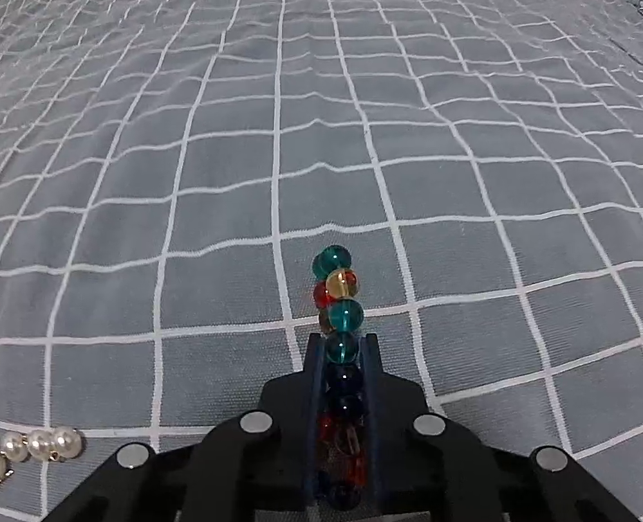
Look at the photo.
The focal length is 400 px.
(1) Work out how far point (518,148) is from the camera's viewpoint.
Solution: ~19.6 cm
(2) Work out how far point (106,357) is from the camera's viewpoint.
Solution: ~13.2 cm
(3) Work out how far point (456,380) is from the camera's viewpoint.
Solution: ~12.9 cm
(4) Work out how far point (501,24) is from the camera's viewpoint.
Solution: ~32.7 cm
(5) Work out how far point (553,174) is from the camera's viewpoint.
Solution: ~18.3 cm
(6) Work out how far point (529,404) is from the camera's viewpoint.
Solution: ~12.3 cm
